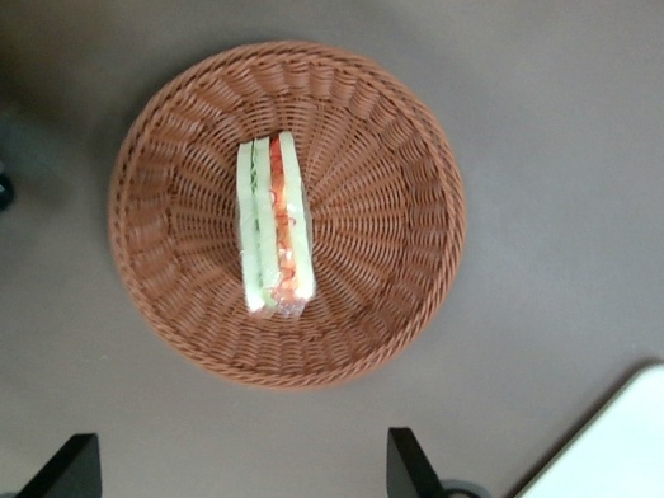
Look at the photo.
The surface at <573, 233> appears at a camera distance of 48.7 centimetres.
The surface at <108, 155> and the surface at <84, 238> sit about 8.2 centimetres from each other.
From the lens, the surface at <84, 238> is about 45.3 centimetres away.
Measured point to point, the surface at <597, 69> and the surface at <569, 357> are 28.4 centimetres apart.
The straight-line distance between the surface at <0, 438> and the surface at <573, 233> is 62.1 centimetres.
